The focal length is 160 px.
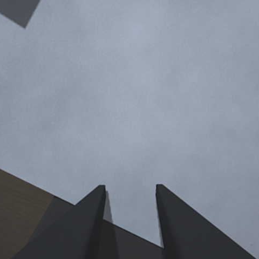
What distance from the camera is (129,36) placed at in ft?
0.292

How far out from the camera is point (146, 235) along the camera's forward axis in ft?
0.343

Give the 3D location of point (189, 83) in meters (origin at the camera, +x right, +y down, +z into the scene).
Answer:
(0.037, -0.028, 0.096)

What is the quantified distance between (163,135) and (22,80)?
85 mm

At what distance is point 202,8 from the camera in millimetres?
91

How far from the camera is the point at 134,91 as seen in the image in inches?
3.66

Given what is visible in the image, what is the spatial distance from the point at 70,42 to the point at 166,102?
63mm

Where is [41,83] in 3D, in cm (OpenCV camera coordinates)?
(-4.8, -2.5, 8.7)

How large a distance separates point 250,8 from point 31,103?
0.463ft

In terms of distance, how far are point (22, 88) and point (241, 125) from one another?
0.442 ft

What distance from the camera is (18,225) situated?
948 mm

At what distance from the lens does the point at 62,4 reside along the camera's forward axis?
0.084 metres

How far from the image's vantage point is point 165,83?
94 mm

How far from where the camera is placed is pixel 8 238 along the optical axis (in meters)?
0.950

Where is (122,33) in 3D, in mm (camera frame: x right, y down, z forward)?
(-4, -54, 89)

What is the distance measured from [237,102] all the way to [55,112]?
113mm

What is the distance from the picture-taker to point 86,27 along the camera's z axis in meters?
0.086
